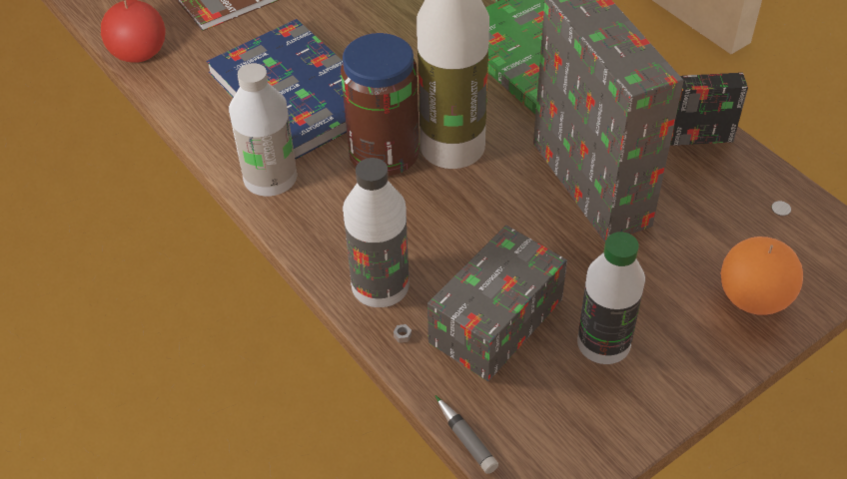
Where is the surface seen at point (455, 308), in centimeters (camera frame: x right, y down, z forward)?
(3.1, 6.6, 107.0)

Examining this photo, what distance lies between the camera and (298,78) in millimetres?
1361

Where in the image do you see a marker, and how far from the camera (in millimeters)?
[468, 438], 1038 millimeters

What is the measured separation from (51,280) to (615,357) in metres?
1.614

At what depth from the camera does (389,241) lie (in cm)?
108.1

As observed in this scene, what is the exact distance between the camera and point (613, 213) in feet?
3.838

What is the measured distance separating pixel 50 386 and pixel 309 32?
1.132 m

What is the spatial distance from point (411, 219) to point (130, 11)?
449 millimetres

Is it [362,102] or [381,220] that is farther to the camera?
[362,102]

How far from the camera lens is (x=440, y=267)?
46.80 inches

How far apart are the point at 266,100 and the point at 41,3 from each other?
81.75 inches

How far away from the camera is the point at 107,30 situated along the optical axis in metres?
1.366

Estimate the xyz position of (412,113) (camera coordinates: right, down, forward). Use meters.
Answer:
(-0.013, -0.138, 1.221)

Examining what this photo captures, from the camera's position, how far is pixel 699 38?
2857 mm

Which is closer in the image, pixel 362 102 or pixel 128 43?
pixel 362 102

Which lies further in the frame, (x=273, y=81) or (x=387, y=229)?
(x=273, y=81)

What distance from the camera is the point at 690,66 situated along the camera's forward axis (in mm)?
2789

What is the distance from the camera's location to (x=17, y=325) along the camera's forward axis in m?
2.305

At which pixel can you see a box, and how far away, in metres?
[709,109], 1.259 metres
